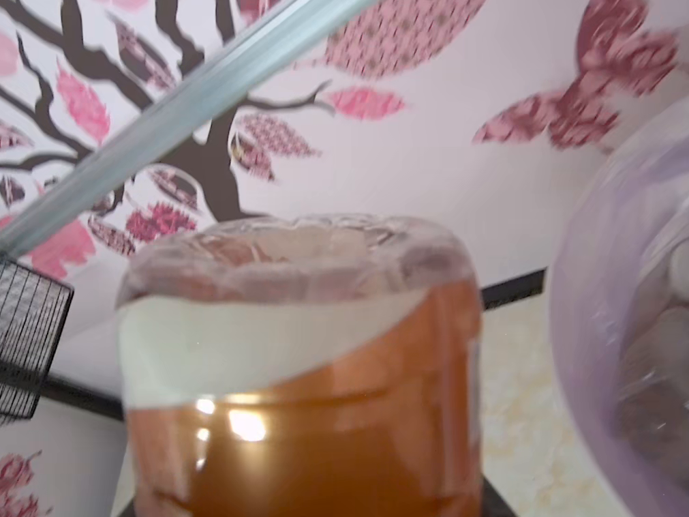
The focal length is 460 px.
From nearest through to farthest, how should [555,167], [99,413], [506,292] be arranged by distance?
[555,167]
[506,292]
[99,413]

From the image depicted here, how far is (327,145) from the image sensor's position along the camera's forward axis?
45.4 centimetres

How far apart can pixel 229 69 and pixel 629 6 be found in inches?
12.40

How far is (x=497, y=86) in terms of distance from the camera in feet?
1.358

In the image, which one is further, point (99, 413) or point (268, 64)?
point (99, 413)

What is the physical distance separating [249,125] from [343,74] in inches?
4.05

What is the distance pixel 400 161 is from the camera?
47.8cm

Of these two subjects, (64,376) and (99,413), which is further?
(99,413)

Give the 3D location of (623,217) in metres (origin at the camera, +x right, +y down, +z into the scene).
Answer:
(0.154, -0.022, 0.265)

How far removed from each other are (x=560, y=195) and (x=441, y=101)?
0.631 ft

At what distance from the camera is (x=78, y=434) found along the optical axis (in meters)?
0.864

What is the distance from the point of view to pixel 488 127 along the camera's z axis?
45.2cm

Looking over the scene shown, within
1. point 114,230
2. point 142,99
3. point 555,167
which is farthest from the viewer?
point 114,230

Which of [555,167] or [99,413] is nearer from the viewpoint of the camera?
[555,167]

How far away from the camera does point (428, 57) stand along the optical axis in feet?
1.263

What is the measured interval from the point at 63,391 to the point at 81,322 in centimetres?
22.9

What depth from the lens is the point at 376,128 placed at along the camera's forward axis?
1.449 feet

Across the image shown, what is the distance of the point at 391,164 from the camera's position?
480mm

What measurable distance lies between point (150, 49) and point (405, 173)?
0.888 ft

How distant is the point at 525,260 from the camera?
0.595 metres

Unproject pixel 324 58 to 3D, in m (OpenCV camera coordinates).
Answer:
(-0.018, -0.159, 0.377)

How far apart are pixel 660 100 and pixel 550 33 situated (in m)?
0.141

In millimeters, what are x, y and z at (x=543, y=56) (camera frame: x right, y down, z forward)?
(168, -162, 394)
